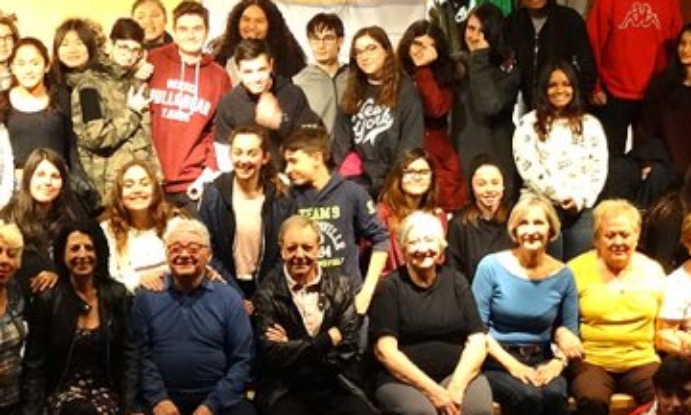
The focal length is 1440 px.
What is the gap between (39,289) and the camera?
5263 mm

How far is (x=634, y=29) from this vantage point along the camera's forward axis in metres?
7.21

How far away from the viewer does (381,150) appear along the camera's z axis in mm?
6637

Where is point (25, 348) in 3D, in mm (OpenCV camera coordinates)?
(-1172, 519, 5222)

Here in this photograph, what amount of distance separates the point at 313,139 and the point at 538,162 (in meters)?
1.16

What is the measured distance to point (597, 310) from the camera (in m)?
6.03

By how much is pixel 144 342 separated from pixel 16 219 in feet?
2.54

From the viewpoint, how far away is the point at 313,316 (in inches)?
221

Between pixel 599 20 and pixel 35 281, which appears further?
pixel 599 20

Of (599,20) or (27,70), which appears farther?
(599,20)

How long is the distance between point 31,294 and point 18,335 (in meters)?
0.20

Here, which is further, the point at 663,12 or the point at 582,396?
the point at 663,12

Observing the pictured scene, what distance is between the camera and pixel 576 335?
600 cm

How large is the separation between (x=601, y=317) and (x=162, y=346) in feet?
6.02

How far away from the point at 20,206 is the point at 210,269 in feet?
2.69

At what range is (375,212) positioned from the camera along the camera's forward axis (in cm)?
628

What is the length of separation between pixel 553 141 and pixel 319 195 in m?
1.23

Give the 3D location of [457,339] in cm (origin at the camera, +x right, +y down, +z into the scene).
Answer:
(44, 53, 584)

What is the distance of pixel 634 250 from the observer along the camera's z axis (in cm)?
613

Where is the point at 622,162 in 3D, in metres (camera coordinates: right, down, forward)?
(1.32, -0.22, 7.11)

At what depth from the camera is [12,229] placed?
16.7 feet
